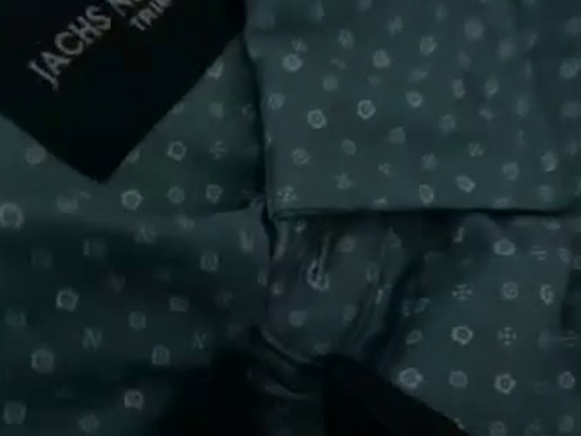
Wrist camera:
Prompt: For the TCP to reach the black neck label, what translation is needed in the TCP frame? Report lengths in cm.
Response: Left: 3.6cm, then up: 6.0cm, then forward: 1.1cm

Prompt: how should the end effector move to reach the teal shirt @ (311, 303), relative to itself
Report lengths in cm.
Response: Right: 0.2cm, then up: 1.7cm, then back: 0.1cm

